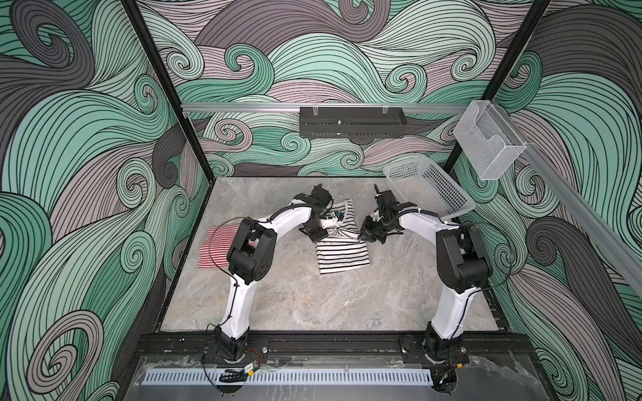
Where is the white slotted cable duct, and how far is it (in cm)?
(201, 377), 70.8 cm
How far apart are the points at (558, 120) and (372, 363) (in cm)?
87.7
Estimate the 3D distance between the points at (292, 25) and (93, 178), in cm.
72.0
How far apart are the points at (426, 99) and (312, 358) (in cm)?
100.8
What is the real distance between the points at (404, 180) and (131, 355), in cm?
124.6
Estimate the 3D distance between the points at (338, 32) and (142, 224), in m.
0.889
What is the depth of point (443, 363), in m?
0.723
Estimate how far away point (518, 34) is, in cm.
77.8
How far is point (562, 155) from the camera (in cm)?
67.1
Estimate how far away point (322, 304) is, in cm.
84.5
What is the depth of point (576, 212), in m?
0.604
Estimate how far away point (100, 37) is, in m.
0.637
